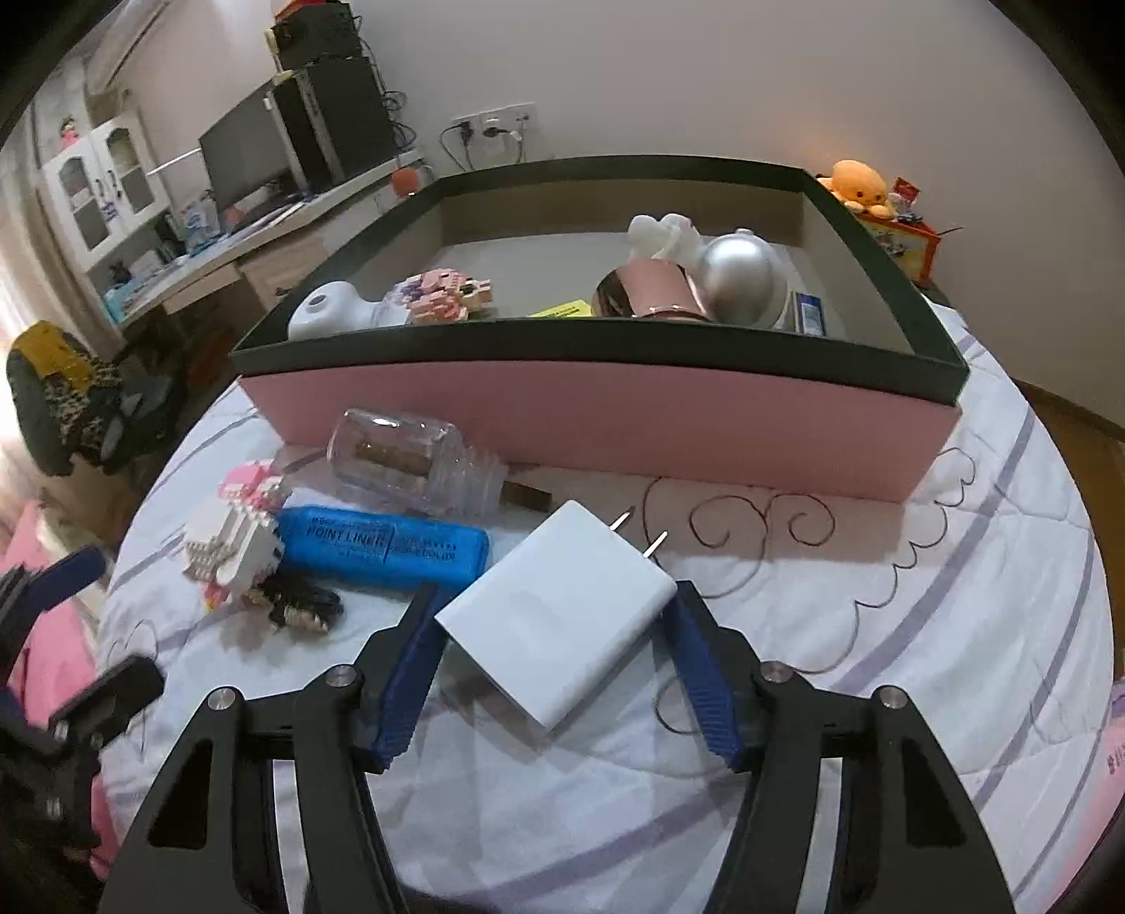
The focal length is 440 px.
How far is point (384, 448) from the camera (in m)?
0.14
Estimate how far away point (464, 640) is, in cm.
9.5
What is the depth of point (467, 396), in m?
0.14
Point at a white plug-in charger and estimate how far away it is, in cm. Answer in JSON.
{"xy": [560, 607], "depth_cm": 9.9}
